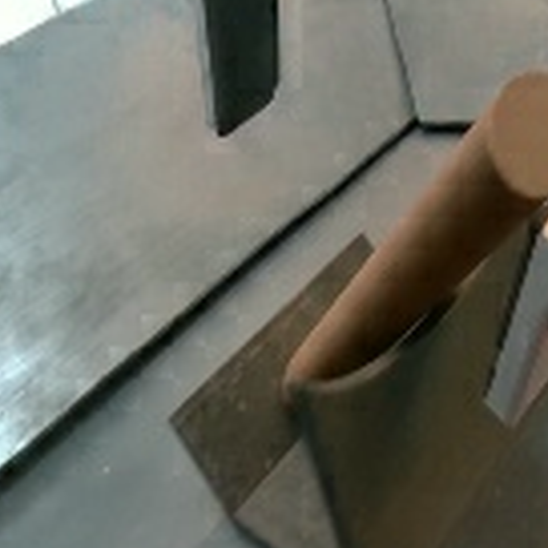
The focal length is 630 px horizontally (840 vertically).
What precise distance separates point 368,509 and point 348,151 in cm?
32.5

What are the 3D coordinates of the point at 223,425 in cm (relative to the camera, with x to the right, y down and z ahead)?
(-2.1, 4.7, 26.2)

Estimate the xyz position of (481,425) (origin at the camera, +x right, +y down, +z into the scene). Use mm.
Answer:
(74, 40, 216)

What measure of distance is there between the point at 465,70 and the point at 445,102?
0.023 metres

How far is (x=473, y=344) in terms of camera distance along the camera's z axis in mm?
207

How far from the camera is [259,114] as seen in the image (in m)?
0.477

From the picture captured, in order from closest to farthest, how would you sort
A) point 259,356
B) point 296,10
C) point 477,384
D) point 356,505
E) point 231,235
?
point 356,505
point 477,384
point 259,356
point 231,235
point 296,10

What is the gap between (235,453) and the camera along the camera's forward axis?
259mm

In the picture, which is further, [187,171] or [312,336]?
[187,171]

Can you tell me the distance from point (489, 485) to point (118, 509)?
17.0cm

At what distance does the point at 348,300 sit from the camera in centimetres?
21.3

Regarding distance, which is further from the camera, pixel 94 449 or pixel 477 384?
pixel 94 449

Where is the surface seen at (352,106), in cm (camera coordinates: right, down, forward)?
(6.2, -9.7, 50.1)

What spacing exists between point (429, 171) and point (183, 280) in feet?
0.586

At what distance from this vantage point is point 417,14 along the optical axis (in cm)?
52.7

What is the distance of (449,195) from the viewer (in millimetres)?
159

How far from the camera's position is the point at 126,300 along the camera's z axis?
15.61 inches

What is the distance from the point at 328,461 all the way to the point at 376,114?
36.4cm

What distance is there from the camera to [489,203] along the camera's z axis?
0.483ft

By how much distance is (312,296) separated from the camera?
0.294 metres

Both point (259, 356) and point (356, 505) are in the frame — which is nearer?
point (356, 505)

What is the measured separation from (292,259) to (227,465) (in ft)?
0.590

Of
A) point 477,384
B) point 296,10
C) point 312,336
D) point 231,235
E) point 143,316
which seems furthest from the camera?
point 296,10
